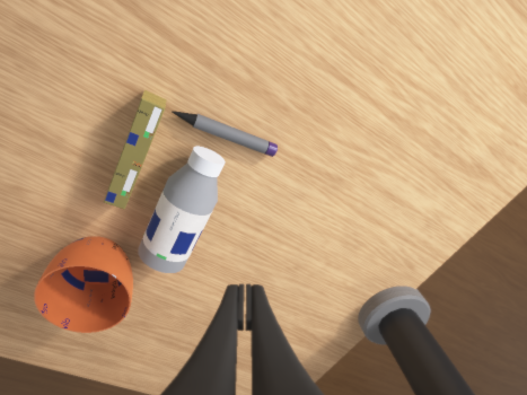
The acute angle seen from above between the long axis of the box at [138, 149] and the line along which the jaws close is 63 degrees.
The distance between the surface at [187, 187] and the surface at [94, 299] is 17.6 centimetres.
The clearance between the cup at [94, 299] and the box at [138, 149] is 4.6 centimetres.
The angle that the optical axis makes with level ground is 59 degrees.
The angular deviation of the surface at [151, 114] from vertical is 90 degrees.
